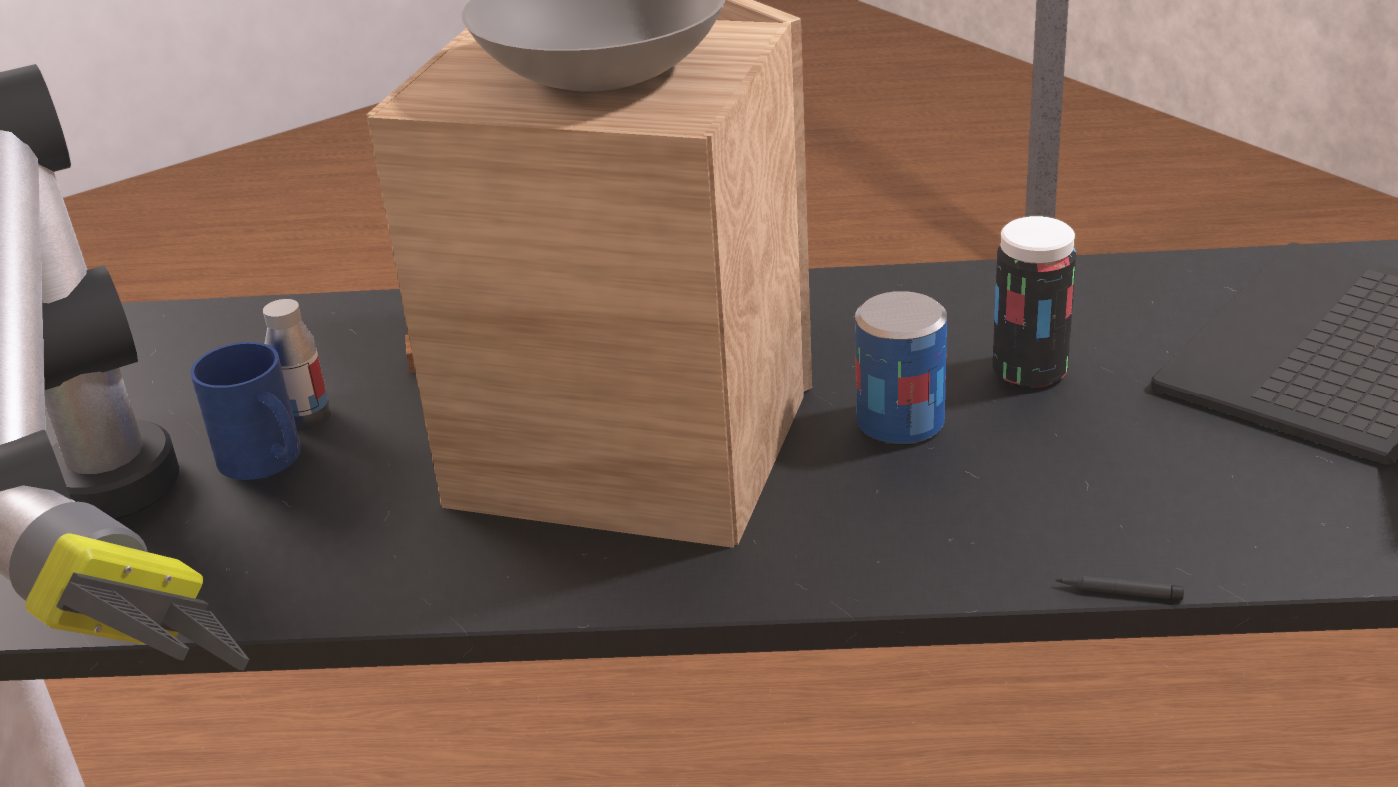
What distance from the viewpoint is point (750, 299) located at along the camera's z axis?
117.3cm

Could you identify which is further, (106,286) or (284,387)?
(284,387)

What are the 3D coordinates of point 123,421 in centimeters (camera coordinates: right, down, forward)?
(-46.9, 2.3, 128.9)

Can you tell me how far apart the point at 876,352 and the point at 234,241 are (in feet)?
9.466

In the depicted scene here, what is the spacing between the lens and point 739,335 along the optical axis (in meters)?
1.154

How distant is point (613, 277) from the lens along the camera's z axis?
1.110 meters

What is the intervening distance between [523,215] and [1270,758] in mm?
1595

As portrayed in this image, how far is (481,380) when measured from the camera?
1196 millimetres

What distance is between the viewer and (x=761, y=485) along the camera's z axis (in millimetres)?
1269

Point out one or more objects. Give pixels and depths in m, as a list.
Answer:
- bottle (297, 363): 1.356 m
- can (900, 368): 1.267 m

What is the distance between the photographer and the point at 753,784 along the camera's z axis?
225.4 centimetres

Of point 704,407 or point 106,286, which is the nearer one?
point 704,407

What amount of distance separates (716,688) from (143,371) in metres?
1.179

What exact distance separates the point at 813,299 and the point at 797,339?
0.199 meters

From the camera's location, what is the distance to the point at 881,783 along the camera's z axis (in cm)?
224.0

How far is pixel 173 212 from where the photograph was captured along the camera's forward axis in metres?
3.999

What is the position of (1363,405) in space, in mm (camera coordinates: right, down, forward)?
(545, 10, 1297)

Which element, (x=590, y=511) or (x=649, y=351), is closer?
(x=649, y=351)
